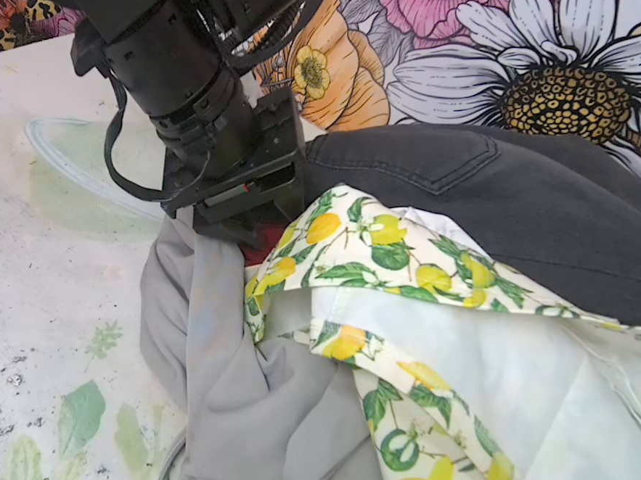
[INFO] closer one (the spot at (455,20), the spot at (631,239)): spot at (631,239)
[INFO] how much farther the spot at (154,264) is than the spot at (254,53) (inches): 3.9
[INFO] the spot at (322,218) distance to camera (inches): 11.7
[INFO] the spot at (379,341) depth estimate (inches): 9.4
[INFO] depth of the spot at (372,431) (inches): 10.3
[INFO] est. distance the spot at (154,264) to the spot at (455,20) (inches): 15.4
